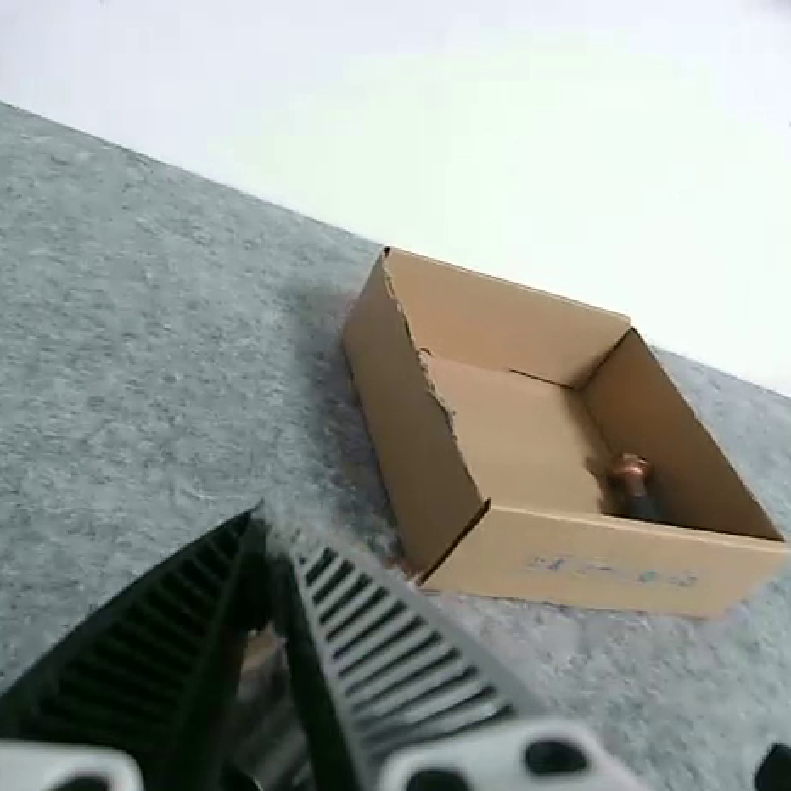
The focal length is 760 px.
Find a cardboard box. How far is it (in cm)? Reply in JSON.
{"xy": [545, 433], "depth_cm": 38.7}
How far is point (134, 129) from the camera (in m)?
0.431
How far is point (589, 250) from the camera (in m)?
0.488
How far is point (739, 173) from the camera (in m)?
0.457
